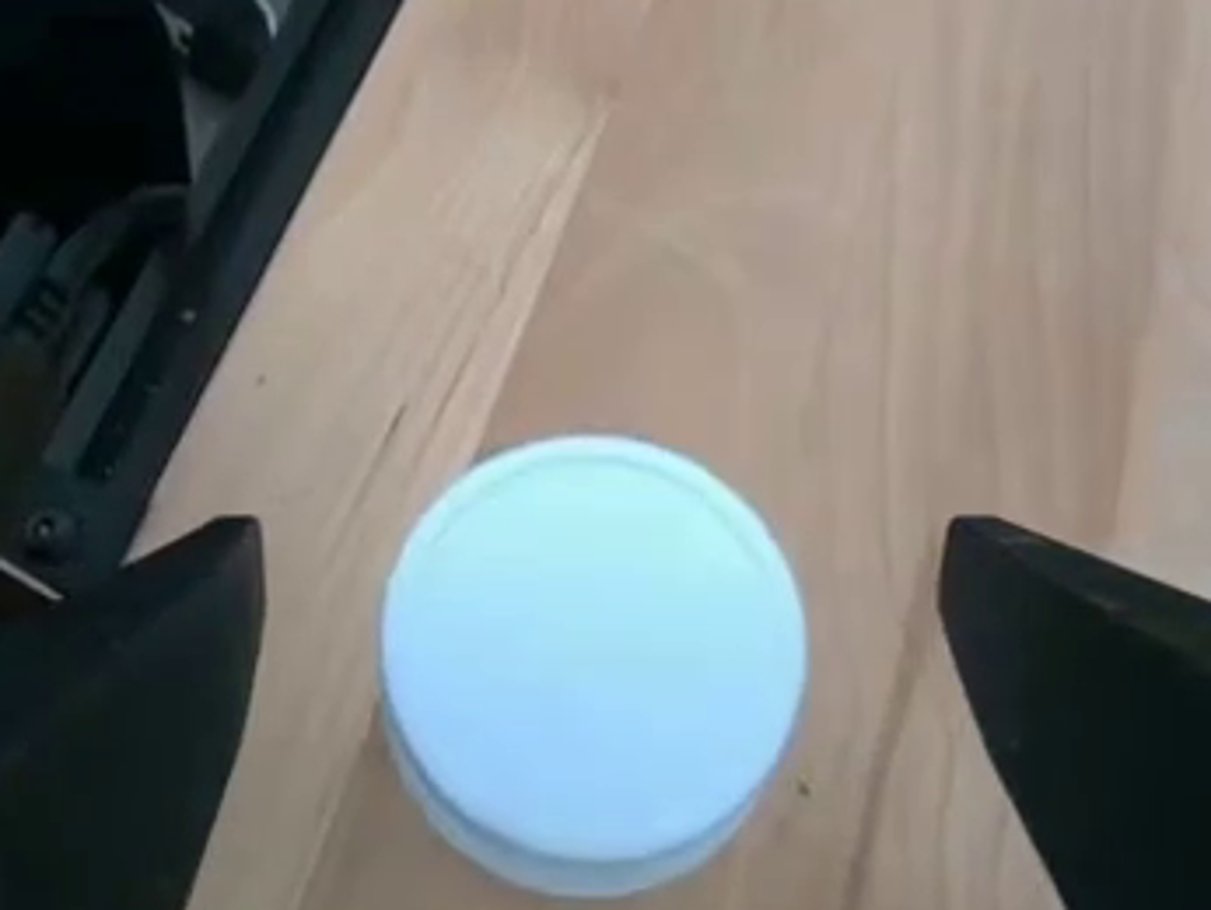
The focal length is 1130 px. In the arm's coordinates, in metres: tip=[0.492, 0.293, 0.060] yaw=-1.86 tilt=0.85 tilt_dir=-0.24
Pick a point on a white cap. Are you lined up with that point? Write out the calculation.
White cap: pixel (596, 652)
Spot straight below the gripper: (598, 556)
Offset right in the picture: about -0.001 m
Offset up in the picture: about -0.014 m
Picture right, in the arm's axes = (cos(yaw), sin(yaw)) = (cos(-1.86), sin(-1.86)) = (-0.285, -0.958)
Picture up, in the arm's axes = (-sin(yaw), cos(yaw)) = (0.958, -0.285)
Move = offset right * picture right + offset up * picture up = -0.001 * (-0.285, -0.958) + (-0.014) * (0.958, -0.285) = (-0.013, 0.005) m
Goal = tip + move = (0.492, 0.293) + (-0.013, 0.005) = (0.479, 0.298) m
Length of the move = sqrt((-0.013)^2 + 0.005^2) = 0.014 m
Lined up (within 0.02 m)? 0.014 < 0.02, so yes
